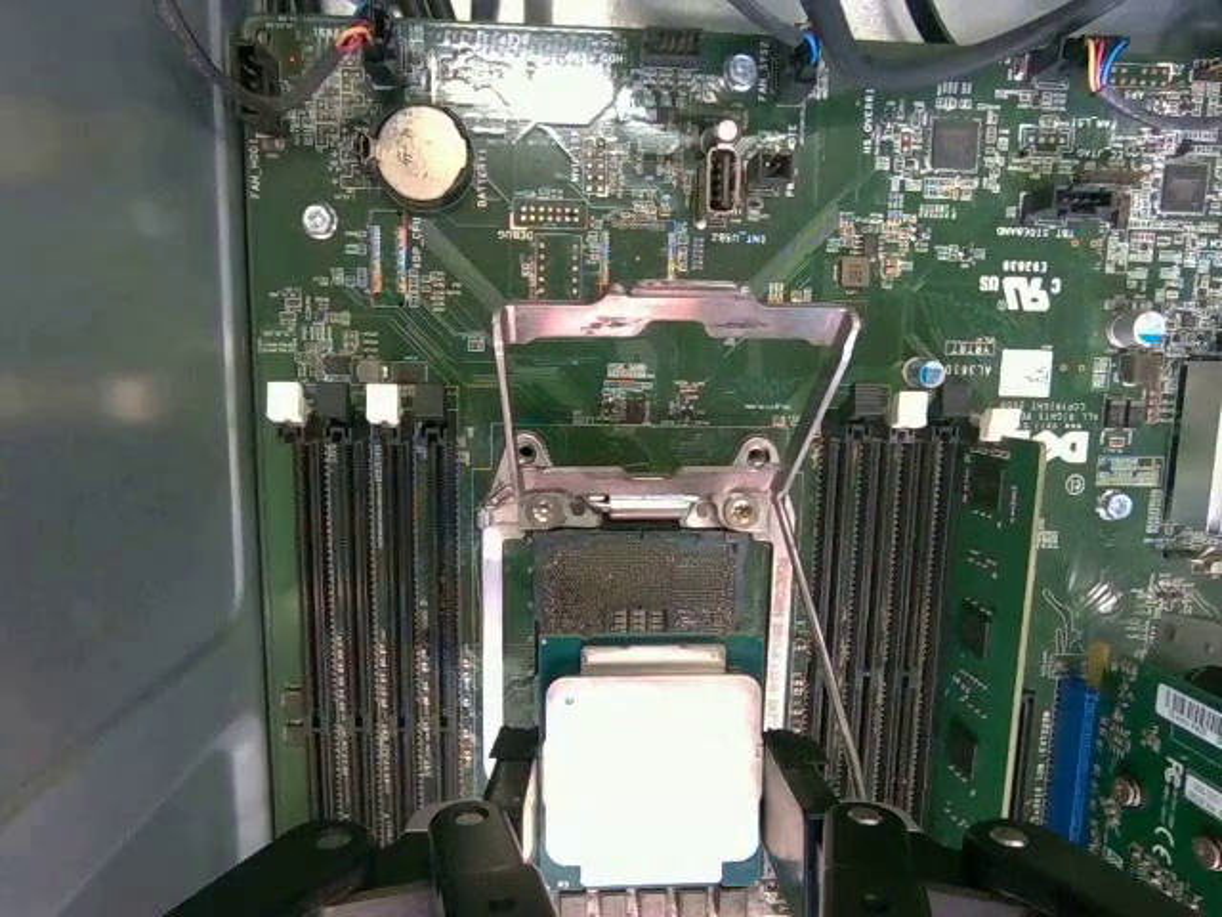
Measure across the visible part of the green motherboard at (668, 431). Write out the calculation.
Real size: about 22.7 cm
Edge pixels: (262, 428), (1179, 435)
Size in the image = sqrt((1179 - 262)^2 + (435 - 428)^2) = 917 px
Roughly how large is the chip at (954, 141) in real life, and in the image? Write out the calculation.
Real size: about 1.2 cm
Edge pixels: (954, 119), (954, 170)
Size in the image = 170 - 119 = 51 px
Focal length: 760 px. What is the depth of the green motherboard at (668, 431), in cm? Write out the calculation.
Distance = focal length * real size / size in the image = 760 * 22.7 / 917 = 18.8 cm
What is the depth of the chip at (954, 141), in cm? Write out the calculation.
Distance = focal length * real size / size in the image = 760 * 1.2 / 51 = 17.9 cm
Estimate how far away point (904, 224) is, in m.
0.180
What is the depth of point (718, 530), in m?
0.182
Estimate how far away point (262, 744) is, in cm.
18.7
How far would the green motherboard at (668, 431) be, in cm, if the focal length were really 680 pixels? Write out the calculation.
Distance = focal length * real size / size in the image = 680 * 22.7 / 917 = 16.8 cm
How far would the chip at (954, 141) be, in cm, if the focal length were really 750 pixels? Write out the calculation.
Distance = focal length * real size / size in the image = 750 * 1.2 / 51 = 17.6 cm
